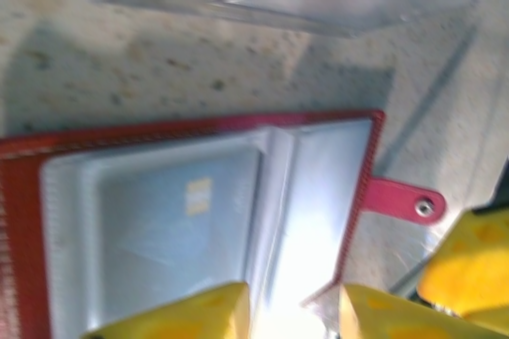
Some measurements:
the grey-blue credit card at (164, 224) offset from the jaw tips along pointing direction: 15 mm
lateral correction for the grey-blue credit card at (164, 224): Left
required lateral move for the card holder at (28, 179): Left
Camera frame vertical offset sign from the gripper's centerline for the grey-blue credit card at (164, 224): Up
